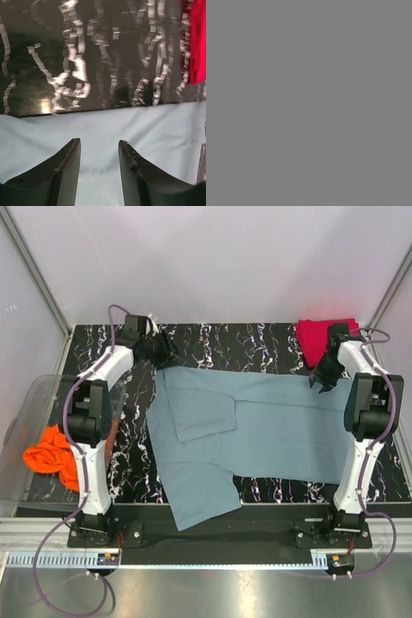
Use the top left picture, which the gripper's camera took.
### Give the lateral move that would center the gripper on the blue cloth at (106, 142).
right by 0.8 cm

### Along the line the hand is pointing, how far ahead of the fingertips does the blue cloth at (106, 142) lie?
9.0 cm

